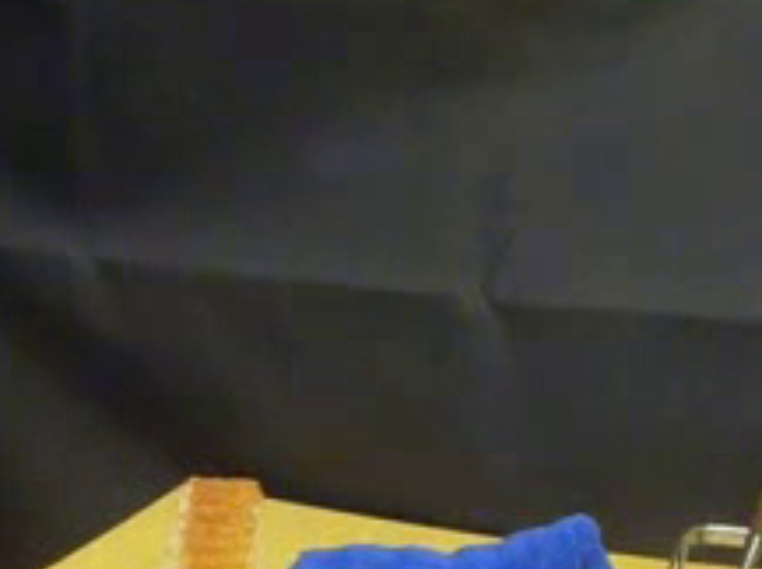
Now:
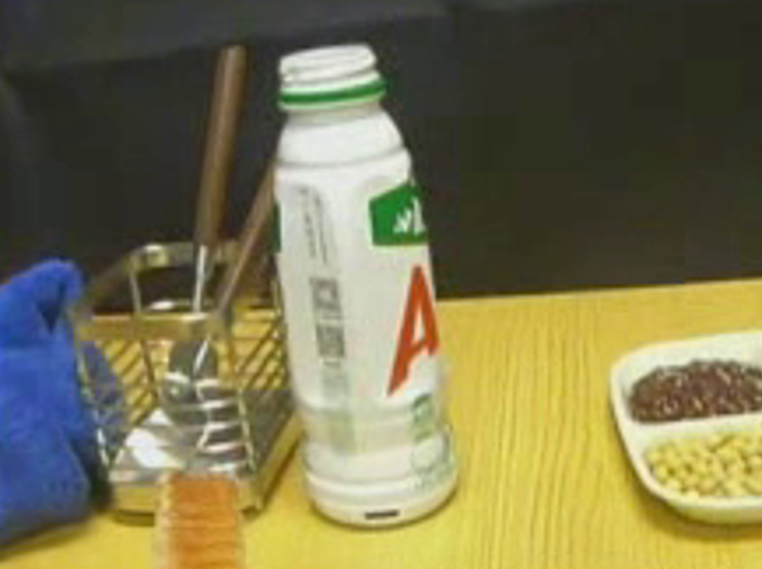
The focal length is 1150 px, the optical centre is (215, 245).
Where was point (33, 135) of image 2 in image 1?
[502, 353]
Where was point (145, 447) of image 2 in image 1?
out of view
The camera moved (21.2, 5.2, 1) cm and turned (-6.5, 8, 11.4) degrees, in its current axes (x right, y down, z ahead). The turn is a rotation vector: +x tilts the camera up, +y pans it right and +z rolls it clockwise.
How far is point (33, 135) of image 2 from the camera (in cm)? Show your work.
Match in image 1: (502, 353)
Lens distortion: too large to triangulate
Estimated depth ≈ 75.8 cm
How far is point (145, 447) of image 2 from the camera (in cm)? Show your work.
Match in image 1: out of view, so can't triangulate
Estimated depth ≈ 47.7 cm
